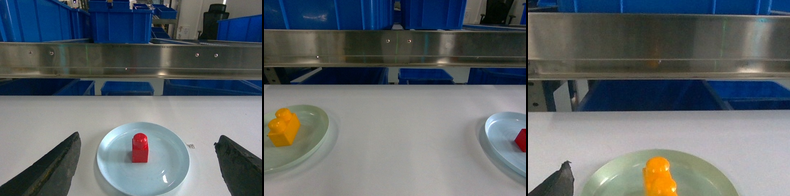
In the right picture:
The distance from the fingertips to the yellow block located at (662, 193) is 7.5 inches.
